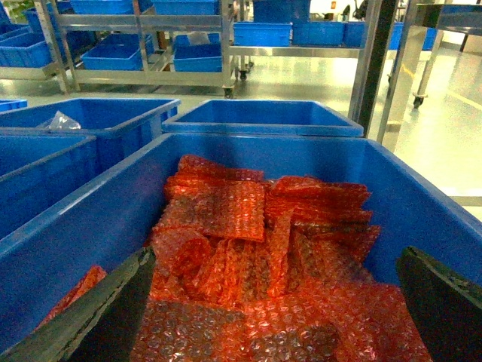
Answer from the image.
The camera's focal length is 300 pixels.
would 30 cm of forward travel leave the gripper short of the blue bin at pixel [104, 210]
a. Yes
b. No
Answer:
b. No
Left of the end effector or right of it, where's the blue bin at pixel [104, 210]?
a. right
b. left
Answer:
b. left
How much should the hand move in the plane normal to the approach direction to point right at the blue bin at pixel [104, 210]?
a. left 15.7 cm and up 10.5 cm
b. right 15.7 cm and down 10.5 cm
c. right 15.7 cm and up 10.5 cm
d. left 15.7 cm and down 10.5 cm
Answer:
d. left 15.7 cm and down 10.5 cm
